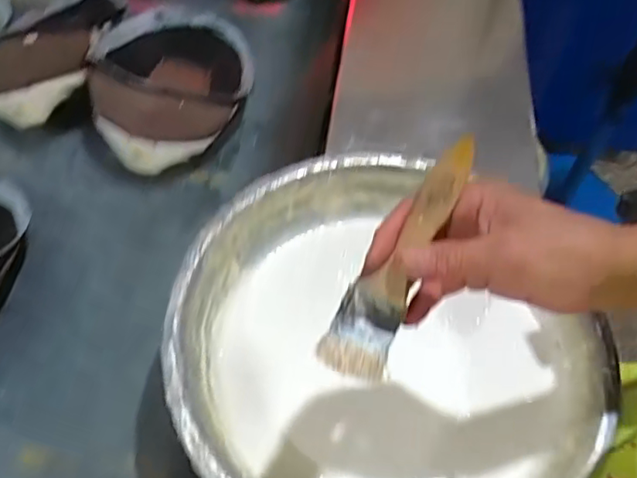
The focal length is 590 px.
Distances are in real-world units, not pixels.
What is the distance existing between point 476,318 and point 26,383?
1.302 ft

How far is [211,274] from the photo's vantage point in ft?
1.592

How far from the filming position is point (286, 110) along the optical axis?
0.958m

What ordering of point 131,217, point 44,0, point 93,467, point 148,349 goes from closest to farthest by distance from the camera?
point 93,467 < point 148,349 < point 131,217 < point 44,0

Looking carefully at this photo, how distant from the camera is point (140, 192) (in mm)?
647

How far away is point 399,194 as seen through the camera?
1.759 ft

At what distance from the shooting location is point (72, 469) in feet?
1.565

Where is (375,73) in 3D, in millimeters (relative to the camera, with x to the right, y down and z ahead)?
(114, -330, 1185)

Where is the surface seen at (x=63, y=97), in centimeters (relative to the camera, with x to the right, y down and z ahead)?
(-28.0, -15.6, 65.1)

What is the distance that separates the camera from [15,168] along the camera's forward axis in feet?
2.286

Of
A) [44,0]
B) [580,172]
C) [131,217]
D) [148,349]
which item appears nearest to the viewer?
[148,349]

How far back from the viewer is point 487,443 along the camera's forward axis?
1.446 ft

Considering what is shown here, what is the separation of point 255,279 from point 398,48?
70.9 cm

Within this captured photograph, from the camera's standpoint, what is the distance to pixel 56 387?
526mm

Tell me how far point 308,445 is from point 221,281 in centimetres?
14.9

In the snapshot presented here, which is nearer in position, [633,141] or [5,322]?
[5,322]

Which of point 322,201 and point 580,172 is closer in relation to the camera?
point 322,201

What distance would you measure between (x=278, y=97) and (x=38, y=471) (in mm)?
622

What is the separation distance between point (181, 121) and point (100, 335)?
0.232 metres

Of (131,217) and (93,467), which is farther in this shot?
(131,217)

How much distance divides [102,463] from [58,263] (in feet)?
0.700

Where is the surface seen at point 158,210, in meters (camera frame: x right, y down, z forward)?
(-0.171, -0.030, 0.634)

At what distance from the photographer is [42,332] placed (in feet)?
1.834
